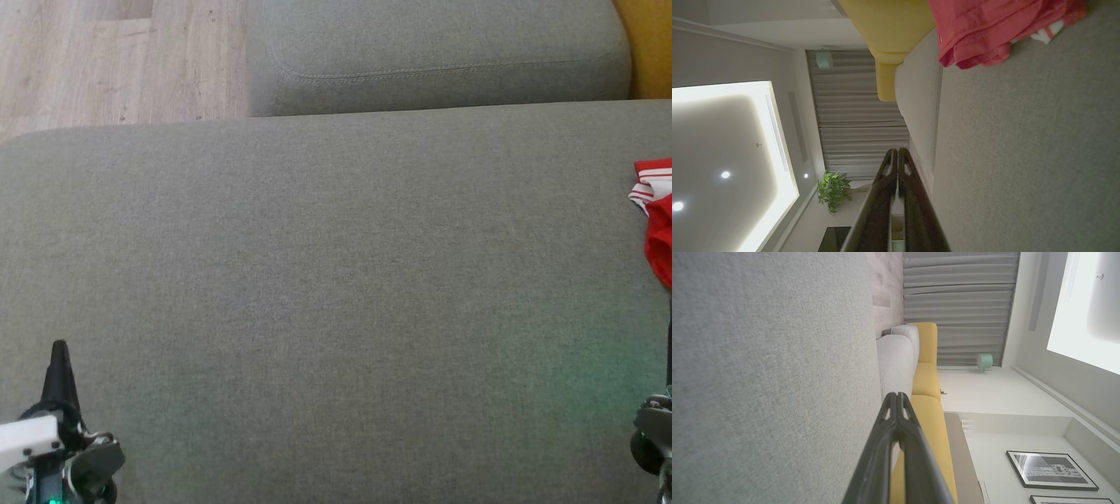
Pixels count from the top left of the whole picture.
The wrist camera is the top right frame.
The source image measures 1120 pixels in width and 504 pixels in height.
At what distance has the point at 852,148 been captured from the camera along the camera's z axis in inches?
157.85

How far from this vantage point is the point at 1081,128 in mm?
101

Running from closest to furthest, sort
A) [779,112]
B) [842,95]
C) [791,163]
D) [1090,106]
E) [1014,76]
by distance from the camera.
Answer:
[1090,106] → [1014,76] → [779,112] → [791,163] → [842,95]

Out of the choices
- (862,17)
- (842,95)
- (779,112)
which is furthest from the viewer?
(842,95)

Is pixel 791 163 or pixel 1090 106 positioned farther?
pixel 791 163

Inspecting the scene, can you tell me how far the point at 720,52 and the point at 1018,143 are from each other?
2883 mm

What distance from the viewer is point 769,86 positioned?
8.592 feet

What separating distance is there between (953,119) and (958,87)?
5.2 centimetres

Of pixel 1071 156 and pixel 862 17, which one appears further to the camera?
pixel 862 17

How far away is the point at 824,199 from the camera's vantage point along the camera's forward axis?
3.384 m

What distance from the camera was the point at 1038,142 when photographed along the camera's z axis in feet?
0.426

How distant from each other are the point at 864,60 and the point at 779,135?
6.773ft

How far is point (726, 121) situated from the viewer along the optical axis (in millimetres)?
1909

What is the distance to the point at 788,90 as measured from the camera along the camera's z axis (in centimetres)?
319.7

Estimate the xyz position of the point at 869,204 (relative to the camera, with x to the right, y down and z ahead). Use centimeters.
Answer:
(-1.0, 2.5, 6.7)

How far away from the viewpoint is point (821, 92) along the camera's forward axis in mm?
3567

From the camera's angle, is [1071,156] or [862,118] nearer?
[1071,156]

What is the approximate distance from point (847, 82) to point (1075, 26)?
12.367 ft

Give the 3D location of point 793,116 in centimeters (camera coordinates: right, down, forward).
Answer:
(-200.0, -44.6, 331.8)

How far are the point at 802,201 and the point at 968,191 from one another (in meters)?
3.961

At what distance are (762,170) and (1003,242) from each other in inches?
122.38

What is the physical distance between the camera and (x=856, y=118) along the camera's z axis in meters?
3.780

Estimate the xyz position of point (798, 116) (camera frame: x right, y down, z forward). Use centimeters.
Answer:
(-199.6, -47.6, 349.2)
